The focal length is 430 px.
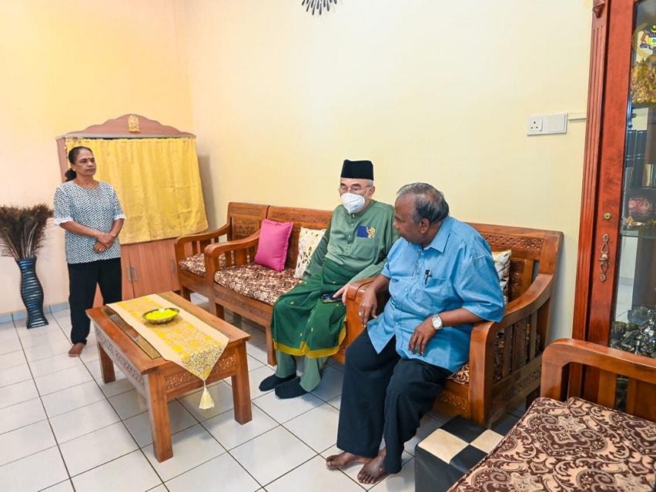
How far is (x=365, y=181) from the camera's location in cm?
242

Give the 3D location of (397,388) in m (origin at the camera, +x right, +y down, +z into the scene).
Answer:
(0.26, 0.53, 1.62)

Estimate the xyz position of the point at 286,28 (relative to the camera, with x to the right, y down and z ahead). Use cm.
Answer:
(-31, -163, 324)

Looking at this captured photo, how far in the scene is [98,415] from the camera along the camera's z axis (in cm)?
224

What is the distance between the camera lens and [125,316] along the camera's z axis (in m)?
2.34

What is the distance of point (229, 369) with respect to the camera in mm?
2049

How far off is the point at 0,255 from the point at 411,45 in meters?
3.67

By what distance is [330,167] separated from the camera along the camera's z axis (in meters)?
3.12

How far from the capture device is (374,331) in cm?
190

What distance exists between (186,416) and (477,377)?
1.47 m

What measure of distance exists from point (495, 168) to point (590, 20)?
2.35 ft

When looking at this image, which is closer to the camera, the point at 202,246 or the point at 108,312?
the point at 108,312

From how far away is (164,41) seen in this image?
431cm

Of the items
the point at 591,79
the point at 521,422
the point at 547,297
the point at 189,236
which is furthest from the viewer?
the point at 189,236

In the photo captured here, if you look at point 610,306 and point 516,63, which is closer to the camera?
point 610,306

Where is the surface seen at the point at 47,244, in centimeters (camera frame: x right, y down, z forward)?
(-252, -1, 381)

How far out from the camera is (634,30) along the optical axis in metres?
1.54

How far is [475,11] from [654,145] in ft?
3.61

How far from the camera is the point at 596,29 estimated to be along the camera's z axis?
1603 mm

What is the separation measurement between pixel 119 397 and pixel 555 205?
2487mm

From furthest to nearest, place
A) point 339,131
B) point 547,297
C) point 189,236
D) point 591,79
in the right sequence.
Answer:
1. point 189,236
2. point 339,131
3. point 547,297
4. point 591,79

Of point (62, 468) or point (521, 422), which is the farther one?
point (62, 468)

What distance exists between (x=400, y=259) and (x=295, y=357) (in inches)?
42.5
